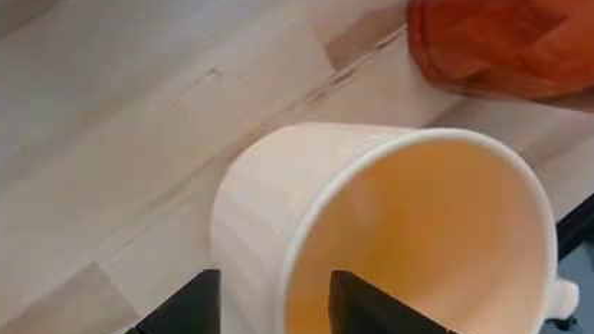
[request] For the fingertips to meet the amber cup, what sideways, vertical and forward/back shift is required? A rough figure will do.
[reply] 83 mm to the right, 60 mm up, 50 mm forward
